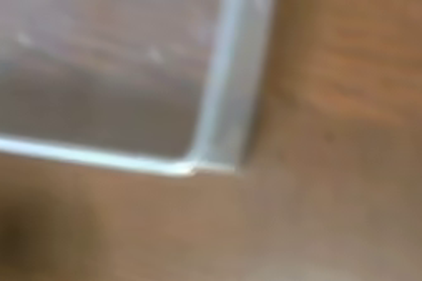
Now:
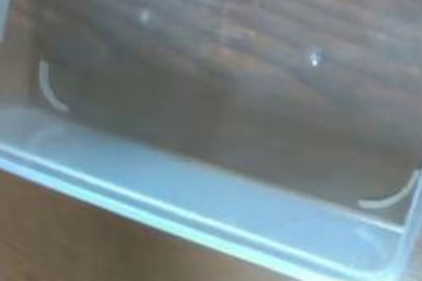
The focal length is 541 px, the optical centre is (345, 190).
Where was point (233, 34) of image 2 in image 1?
[93, 46]
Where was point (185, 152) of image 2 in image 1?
[59, 138]
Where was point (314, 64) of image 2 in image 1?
[155, 59]
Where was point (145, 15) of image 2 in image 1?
[22, 39]
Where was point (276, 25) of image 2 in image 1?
[125, 37]
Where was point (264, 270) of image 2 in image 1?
[128, 219]
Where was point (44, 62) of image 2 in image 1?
out of view
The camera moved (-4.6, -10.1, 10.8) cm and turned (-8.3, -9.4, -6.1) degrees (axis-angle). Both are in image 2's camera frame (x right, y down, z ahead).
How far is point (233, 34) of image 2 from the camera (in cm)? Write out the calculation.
In image 1: (93, 46)
Lens distortion: small
With the camera's turn undone = (93, 46) rotated by (8.3, 9.4, 6.1) degrees = (204, -52)
Shift in y = -52 - 34 = -86 px
Pixels from centre = -52 - 190 = -242 px
Depth = (focal length · move down - pixels from centre · move ahead) / shift = (541 · (-10.1) - (-242) · 10.8) / (-86) = (-5464.1 - (-2613.6)) / (-86) = -2850.5 / (-86) = 33.1 cm
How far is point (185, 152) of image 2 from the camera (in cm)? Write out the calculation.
In image 1: (59, 138)
Lens distortion: small
With the camera's turn undone = (59, 138) rotated by (8.3, 9.4, 6.1) degrees = (169, 39)
Shift in y = 39 - 152 = -113 px
Pixels from centre = 39 - 190 = -151 px
Depth = (focal length · move down - pixels from centre · move ahead) / shift = (541 · (-10.1) - (-151) · 10.8) / (-113) = (-5464.1 - (-1630.8)) / (-113) = -3833.3 / (-113) = 33.9 cm
